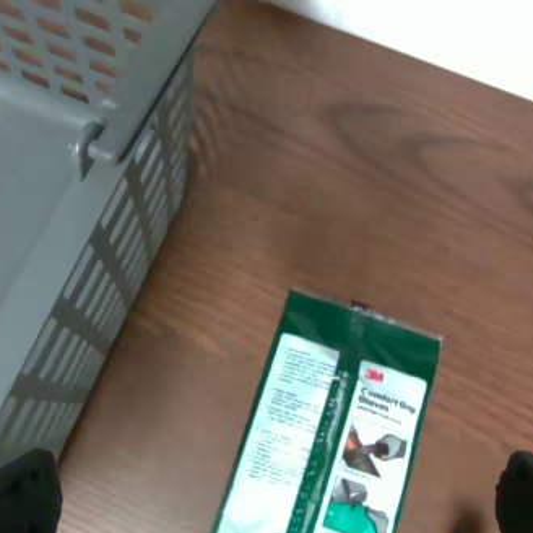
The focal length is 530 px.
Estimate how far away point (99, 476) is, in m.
0.409
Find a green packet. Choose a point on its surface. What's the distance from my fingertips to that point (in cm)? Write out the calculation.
Where the fingertips would meet: at (269, 479), depth ≈ 9.5 cm
Green packet: at (306, 527), depth ≈ 40.1 cm
Ahead = object depth - fingertip depth = 40.1 - 9.5 = 30.6 cm
Right of the fingertips ≈ 2.5 cm
Down from the fingertips ≈ 14.5 cm
Distance = sqrt(ahead^2 + right^2 + down^2) = sqrt(30.6^2 + 2.5^2 + 14.5^2) = 34.0 cm
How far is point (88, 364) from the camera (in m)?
0.338
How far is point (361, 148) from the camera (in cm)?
50.4
